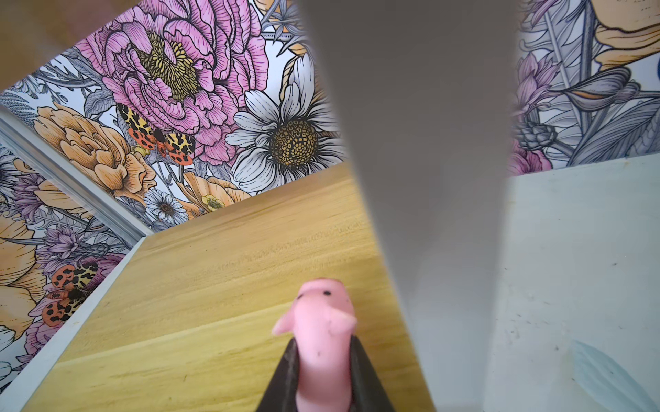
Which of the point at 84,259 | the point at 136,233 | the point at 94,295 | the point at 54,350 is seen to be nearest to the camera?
the point at 54,350

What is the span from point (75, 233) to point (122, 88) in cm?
44.1

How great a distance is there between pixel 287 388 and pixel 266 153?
426mm

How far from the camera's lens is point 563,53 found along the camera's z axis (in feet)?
0.880

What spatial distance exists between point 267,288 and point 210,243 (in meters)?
0.102

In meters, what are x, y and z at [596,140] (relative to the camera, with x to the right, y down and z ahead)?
(0.377, -0.100, 0.320)

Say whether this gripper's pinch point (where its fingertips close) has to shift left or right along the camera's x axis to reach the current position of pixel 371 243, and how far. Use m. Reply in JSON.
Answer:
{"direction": "right", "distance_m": 0.032}

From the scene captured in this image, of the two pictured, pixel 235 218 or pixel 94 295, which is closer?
pixel 235 218

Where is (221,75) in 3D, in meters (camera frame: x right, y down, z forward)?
(-0.162, -0.211, 0.367)

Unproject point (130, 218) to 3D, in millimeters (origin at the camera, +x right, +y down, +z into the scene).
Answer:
(-583, 2, 698)

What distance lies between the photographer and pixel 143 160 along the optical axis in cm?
53.2

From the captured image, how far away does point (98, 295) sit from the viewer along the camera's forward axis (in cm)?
57.1

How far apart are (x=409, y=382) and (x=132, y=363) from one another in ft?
0.598

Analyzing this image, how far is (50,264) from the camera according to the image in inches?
22.44

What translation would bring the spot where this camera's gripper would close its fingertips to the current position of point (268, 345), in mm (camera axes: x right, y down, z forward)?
(-30, 17, 36)

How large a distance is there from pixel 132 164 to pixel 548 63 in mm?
772

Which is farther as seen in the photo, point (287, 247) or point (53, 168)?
point (53, 168)

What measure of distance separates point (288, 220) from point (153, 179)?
1.777ft

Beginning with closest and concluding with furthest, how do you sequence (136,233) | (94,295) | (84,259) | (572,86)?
1. (572,86)
2. (94,295)
3. (84,259)
4. (136,233)

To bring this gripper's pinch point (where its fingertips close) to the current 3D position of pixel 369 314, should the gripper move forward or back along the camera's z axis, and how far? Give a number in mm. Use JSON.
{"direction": "forward", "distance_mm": 27}

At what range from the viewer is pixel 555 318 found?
22.2cm

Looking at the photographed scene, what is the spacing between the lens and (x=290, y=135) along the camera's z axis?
1.349 feet

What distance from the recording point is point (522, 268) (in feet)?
0.858

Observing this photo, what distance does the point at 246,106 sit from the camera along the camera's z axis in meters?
0.391

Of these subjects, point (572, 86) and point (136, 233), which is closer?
point (572, 86)

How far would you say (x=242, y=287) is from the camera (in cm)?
16.9

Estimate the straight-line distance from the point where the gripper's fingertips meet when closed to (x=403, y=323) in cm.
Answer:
4.3
